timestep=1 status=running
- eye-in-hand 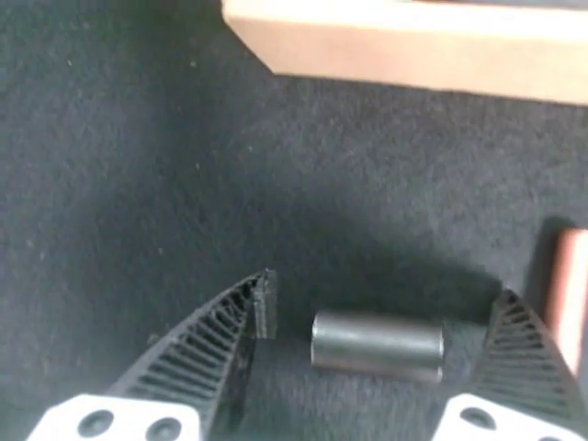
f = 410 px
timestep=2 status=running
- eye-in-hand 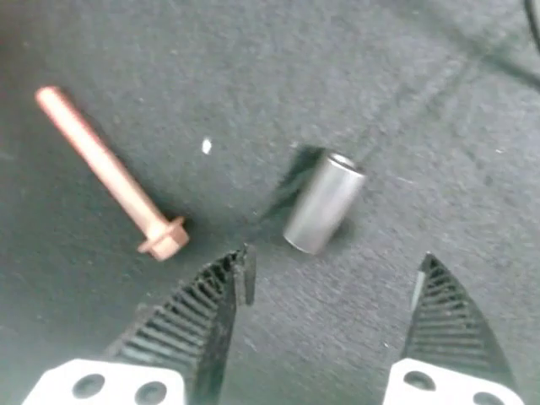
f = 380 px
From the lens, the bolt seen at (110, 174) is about 6.4 in away.
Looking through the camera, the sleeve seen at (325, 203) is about 6.1 in away.
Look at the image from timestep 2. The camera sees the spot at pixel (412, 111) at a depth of 5.4 in.
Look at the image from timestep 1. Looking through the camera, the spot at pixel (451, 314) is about 5.3 in away.
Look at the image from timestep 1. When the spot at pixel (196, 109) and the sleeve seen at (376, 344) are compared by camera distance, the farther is the spot at pixel (196, 109).
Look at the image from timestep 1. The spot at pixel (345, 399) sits 5.5 in from the camera.
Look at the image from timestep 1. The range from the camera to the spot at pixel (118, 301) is 6.6 in.
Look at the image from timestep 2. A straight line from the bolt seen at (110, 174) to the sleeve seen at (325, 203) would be 3.6 in long.
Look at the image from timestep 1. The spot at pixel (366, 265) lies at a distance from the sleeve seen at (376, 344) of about 1.1 in.
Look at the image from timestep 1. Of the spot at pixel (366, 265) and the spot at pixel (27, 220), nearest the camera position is the spot at pixel (366, 265).
